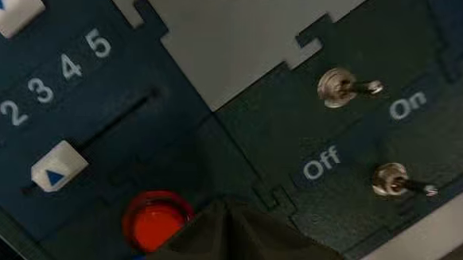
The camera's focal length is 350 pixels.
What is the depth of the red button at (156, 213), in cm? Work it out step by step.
Actual size ≈ 3.1 cm
Edge pixels: (128, 239), (178, 194)
Apparent size = √((178 - 128)² + (239 - 194)²) = 67 px
Depth = focal length · actual size / apparent size = 350 · 3.1 / 67 = 16.2 cm
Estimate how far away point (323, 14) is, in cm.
14.2
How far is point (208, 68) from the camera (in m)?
0.144
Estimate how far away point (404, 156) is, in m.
0.164
